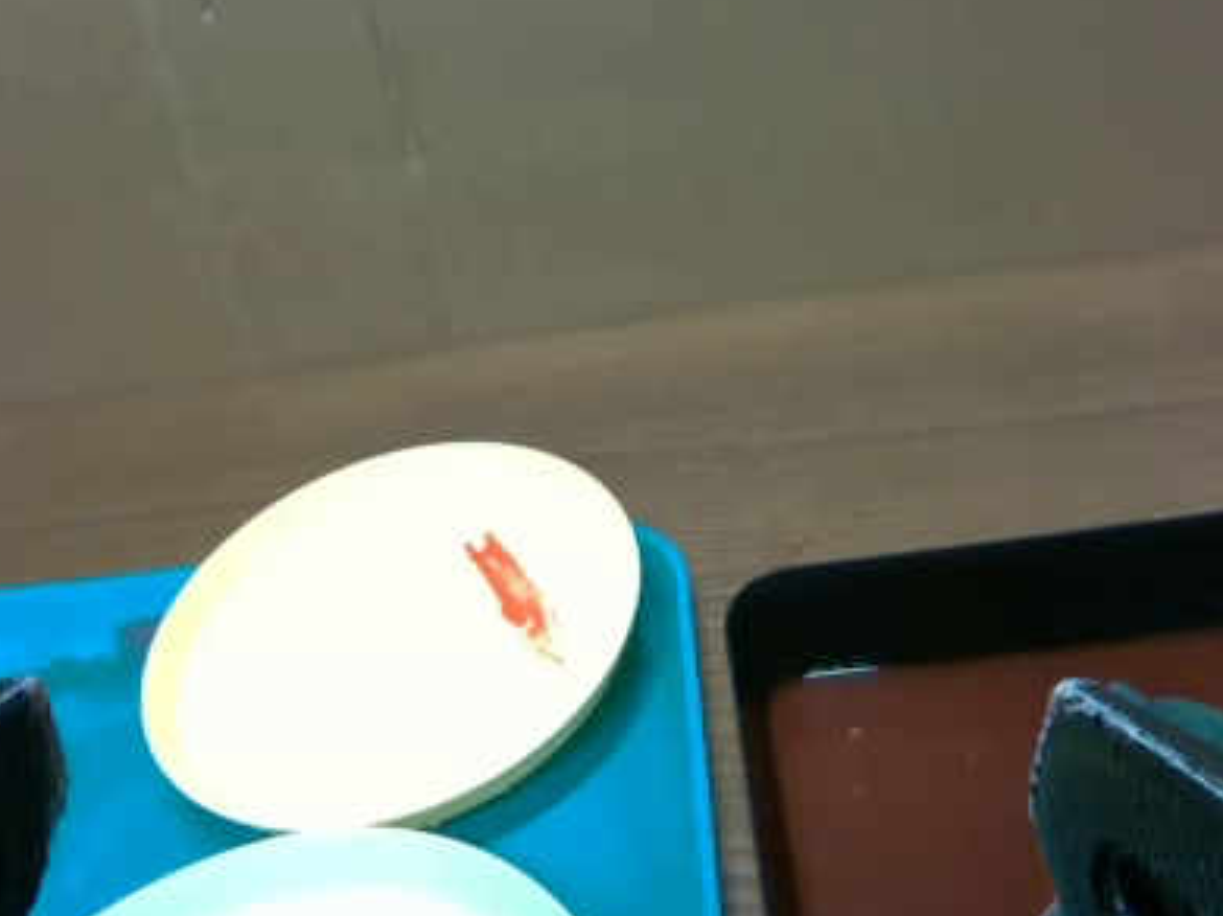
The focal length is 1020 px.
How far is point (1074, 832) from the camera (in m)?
0.088
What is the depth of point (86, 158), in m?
0.641
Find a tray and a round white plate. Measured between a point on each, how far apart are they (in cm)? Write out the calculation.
Tray: pixel (603, 823), depth ≈ 30.4 cm
Round white plate: pixel (396, 632), depth ≈ 39.6 cm
Gap in the image plane ≈ 8.2 cm
Depth gap = 39.6 - 30.4 = 9.2 cm
Total distance = √(gap in the image plane² + depth gap²) = √(8.2² + 9.2²) = 12.3 cm
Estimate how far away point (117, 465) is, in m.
0.607
